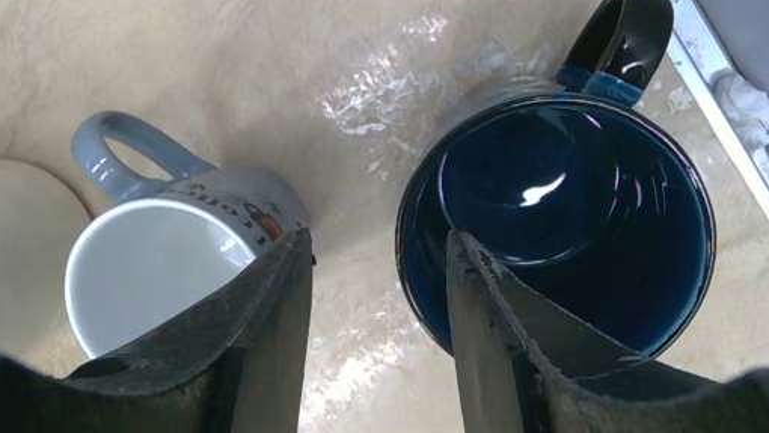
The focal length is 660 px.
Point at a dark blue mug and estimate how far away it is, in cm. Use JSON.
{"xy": [555, 174], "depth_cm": 26.5}
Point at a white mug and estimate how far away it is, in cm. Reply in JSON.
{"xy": [128, 257], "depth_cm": 21.8}
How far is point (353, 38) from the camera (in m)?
0.264
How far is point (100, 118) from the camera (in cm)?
22.0
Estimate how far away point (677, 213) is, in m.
0.196
